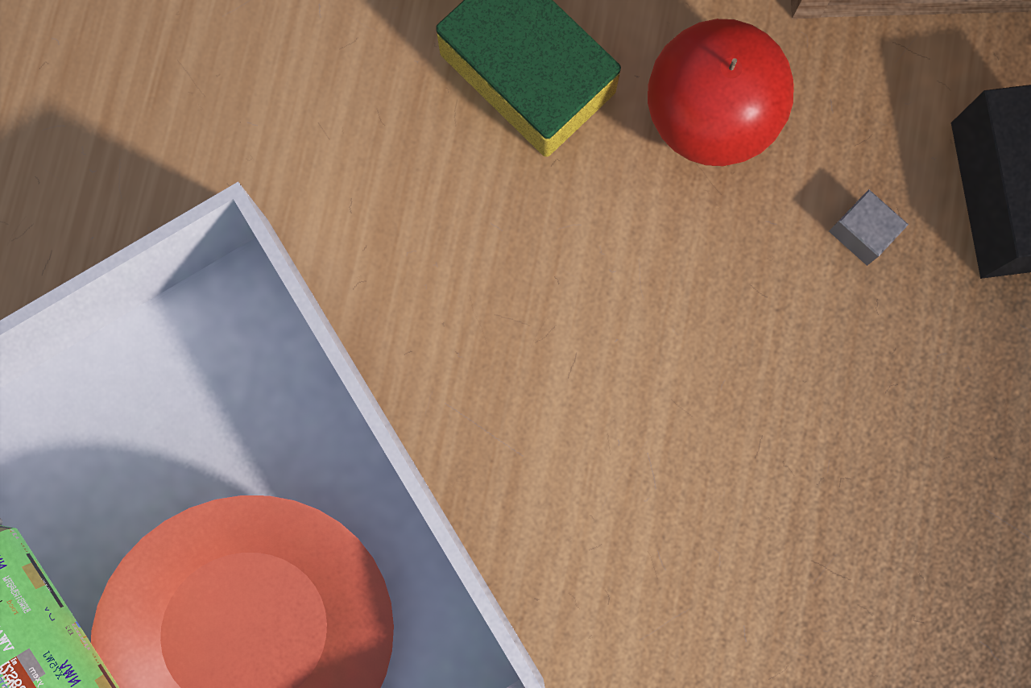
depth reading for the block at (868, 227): 0.68 m
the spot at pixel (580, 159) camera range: 0.71 m
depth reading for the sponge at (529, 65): 0.68 m
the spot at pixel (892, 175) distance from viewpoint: 0.71 m
